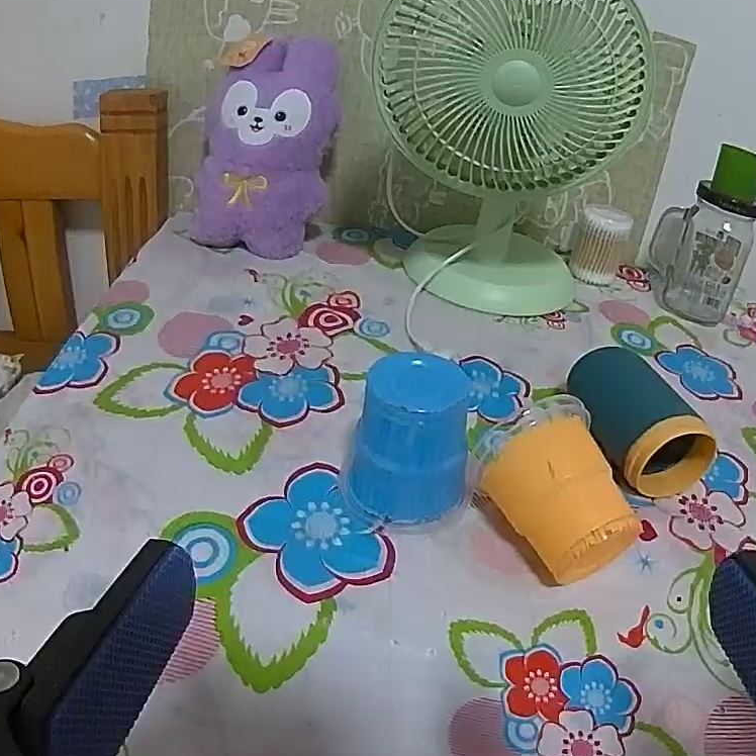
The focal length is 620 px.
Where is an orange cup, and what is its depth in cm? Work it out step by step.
Location: (550, 480)
Opposite edges: (510, 523), (607, 461)
Size in pixels = sqrt((607 - 510)**2 + (523 - 461)**2) = 115 px
Actual size ~ 6.0 cm
Distance = focal length * actual size / size in pixels = 620 * 6.0 / 115 = 32.3 cm
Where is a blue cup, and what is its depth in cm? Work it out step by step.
Location: (409, 448)
Opposite edges: (402, 522), (413, 353)
Size in pixels = sqrt((413 - 402)**2 + (522 - 353)**2) = 169 px
Actual size ~ 9.1 cm
Distance = focal length * actual size / size in pixels = 620 * 9.1 / 169 = 33.4 cm
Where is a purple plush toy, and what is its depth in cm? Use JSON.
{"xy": [275, 110], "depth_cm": 54.1}
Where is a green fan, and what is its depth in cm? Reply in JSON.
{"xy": [510, 51], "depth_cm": 40.4}
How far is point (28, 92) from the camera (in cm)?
55.0
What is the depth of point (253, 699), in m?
0.23
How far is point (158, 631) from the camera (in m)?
0.09
